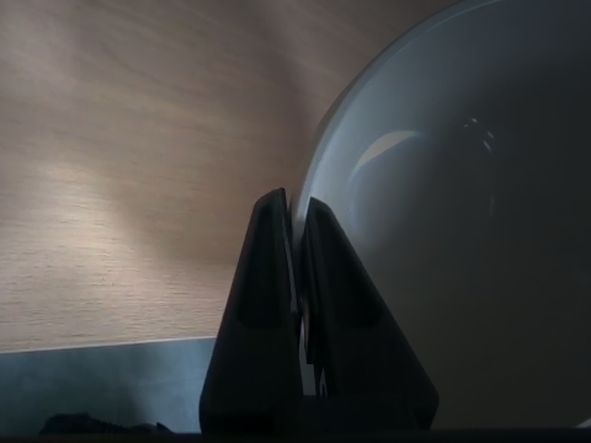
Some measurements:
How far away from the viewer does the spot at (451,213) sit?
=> I'd say 173 mm.
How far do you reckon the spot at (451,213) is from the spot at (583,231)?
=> That's roughly 51 mm.
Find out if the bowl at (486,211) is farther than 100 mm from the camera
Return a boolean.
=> True
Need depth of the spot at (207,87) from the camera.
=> Maybe 171 mm.
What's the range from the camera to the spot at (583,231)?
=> It's 168 mm away.
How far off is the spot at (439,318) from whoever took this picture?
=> Maybe 171 mm.
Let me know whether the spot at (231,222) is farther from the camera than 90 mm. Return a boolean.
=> True
